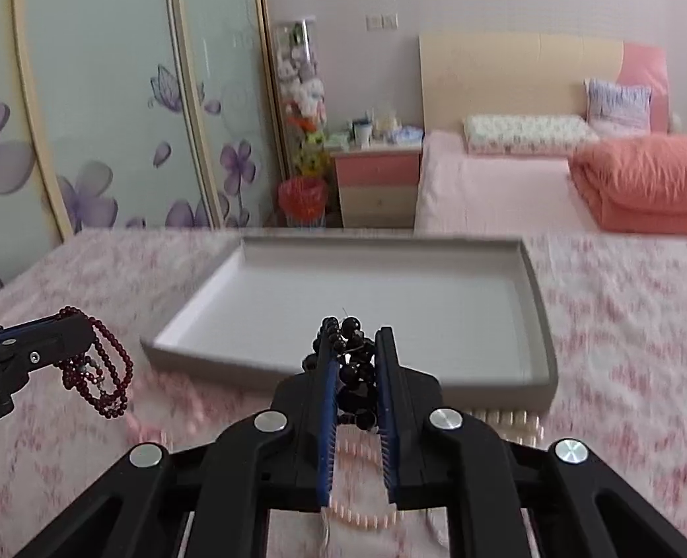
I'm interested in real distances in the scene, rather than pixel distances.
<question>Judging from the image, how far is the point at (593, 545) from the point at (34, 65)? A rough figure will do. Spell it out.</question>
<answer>One thousand two hundred ninety-nine millimetres</answer>
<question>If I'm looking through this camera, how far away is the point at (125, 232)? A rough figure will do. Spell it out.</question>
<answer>Six hundred thirty-four millimetres</answer>
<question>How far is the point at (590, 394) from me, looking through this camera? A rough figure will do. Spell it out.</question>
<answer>Two hundred fifty-three millimetres</answer>
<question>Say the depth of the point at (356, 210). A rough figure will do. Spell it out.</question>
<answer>Two thousand one hundred seventy millimetres</answer>
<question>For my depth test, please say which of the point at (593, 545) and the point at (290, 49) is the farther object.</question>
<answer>The point at (290, 49)</answer>
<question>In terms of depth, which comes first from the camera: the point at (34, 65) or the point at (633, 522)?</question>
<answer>The point at (633, 522)</answer>
